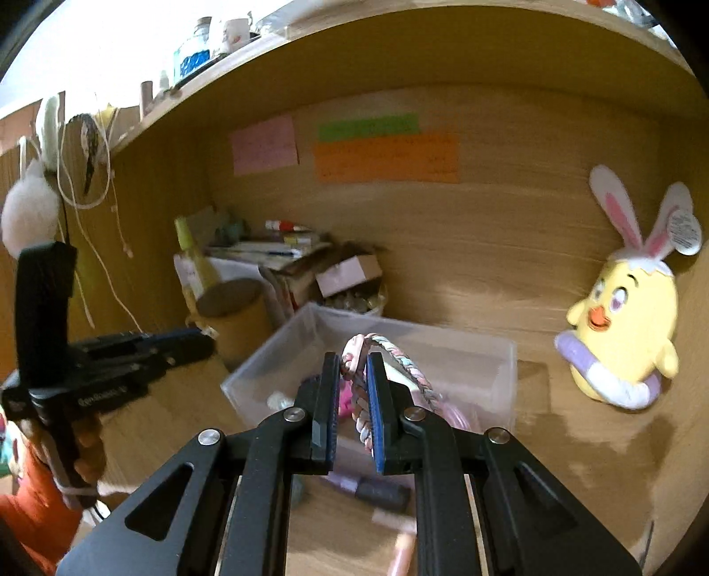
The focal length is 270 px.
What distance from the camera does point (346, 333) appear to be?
13.59 inches

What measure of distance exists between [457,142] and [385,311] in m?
0.281

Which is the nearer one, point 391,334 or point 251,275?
point 391,334

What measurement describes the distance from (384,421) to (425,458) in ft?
0.063

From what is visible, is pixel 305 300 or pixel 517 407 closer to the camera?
pixel 517 407

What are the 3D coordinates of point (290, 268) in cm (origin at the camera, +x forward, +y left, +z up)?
(35.8, 7.7, 3.5)

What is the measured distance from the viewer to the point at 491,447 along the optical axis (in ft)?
0.196

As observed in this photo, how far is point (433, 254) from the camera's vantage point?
0.371m

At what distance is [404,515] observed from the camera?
16.6cm

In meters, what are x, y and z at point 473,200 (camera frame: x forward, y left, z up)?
(0.309, -0.159, 0.120)

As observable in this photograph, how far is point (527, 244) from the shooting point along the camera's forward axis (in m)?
0.301

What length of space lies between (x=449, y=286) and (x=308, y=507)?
335 mm

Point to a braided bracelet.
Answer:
(401, 359)

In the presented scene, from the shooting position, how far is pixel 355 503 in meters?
0.192

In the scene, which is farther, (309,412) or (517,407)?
(517,407)

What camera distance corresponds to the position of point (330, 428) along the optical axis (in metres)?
0.074

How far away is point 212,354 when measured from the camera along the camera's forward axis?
0.179 metres

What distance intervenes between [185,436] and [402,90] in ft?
1.678
